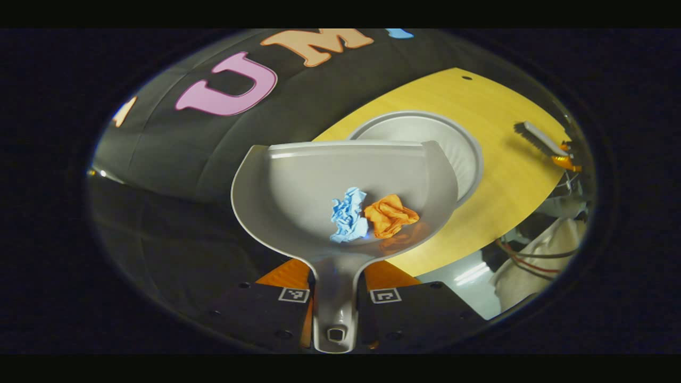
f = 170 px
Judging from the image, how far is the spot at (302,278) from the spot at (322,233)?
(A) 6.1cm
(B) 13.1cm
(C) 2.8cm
A
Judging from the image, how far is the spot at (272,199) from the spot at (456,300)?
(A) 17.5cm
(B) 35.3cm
A
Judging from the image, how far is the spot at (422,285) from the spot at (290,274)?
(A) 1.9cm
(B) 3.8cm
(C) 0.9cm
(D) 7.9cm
D
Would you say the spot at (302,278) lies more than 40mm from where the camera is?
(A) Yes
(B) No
A
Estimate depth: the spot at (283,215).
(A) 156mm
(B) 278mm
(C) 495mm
A
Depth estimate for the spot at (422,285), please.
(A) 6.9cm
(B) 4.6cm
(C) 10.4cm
A
